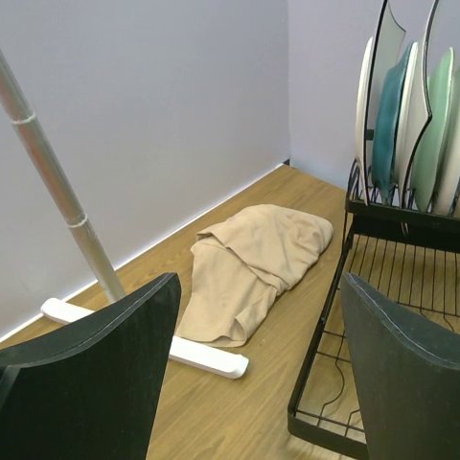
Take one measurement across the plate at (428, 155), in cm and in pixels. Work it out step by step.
Physical size ≈ 17.2 cm
Edges: (418, 208), (447, 51)
Size in the image = sqrt((447 - 418)^2 + (208 - 51)^2) = 160 px
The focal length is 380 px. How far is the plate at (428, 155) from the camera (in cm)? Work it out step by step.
Distance = focal length * physical size / size in the image = 380 * 17.2 / 160 = 40.9 cm
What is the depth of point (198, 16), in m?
0.646
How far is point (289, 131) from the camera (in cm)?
97.1
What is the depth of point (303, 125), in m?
0.936
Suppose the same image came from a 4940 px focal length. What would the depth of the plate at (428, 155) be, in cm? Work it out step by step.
Distance = focal length * physical size / size in the image = 4940 * 17.2 / 160 = 531.0 cm
